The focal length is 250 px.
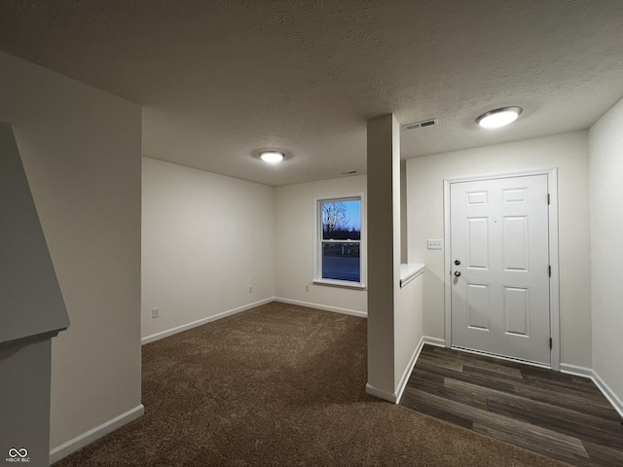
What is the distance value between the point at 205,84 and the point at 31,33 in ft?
2.67

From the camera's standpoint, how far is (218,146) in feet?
9.50

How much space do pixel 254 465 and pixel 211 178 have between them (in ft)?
12.2

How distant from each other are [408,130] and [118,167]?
2523mm

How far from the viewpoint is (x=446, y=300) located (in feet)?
10.3

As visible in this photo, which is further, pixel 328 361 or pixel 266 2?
pixel 328 361

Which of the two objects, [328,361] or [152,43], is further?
[328,361]

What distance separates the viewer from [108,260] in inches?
70.5

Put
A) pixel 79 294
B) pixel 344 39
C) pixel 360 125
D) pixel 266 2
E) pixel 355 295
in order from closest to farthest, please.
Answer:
pixel 266 2, pixel 344 39, pixel 79 294, pixel 360 125, pixel 355 295

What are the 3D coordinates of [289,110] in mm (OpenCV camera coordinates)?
(-180, -1011, 2066)

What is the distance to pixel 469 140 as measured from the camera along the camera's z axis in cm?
275

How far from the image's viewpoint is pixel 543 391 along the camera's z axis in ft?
7.34

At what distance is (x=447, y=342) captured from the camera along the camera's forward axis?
123 inches

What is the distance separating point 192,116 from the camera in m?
2.16

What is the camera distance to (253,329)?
12.2 ft

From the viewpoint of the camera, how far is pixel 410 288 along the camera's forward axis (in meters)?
2.61

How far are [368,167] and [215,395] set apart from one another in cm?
237

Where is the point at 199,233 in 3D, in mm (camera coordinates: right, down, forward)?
(-1761, 8, 3943)

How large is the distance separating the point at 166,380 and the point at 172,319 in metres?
1.32

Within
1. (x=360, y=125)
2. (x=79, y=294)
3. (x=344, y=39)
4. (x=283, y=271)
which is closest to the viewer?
(x=344, y=39)

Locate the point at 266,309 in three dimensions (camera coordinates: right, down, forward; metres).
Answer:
(-0.84, 1.42, 4.69)

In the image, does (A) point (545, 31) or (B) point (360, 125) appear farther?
(B) point (360, 125)

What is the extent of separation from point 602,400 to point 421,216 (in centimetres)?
226
